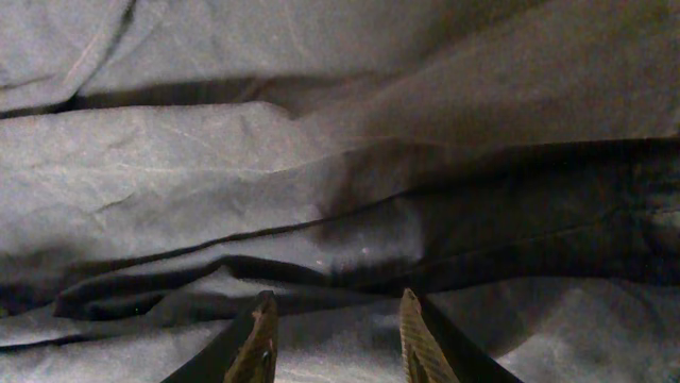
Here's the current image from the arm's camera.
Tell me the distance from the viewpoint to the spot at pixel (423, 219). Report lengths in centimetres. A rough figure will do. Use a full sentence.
The distance from the camera to the spot at pixel (423, 219) is 11cm.
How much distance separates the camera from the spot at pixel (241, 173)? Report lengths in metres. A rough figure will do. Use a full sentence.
The spot at pixel (241, 173) lies at roughly 0.13m from the camera.
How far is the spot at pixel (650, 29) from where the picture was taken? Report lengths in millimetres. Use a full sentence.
Relative to the camera, the spot at pixel (650, 29) sits at a depth of 86mm.
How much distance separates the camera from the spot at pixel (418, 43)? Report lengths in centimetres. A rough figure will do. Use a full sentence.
The z-distance from the camera to the spot at pixel (418, 43) is 10cm.
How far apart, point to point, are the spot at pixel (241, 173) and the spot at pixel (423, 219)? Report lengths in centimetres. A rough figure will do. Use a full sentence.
In the real scene, the spot at pixel (241, 173) and the spot at pixel (423, 219) are separated by 7cm, point to point.
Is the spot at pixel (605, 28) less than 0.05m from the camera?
Nope.
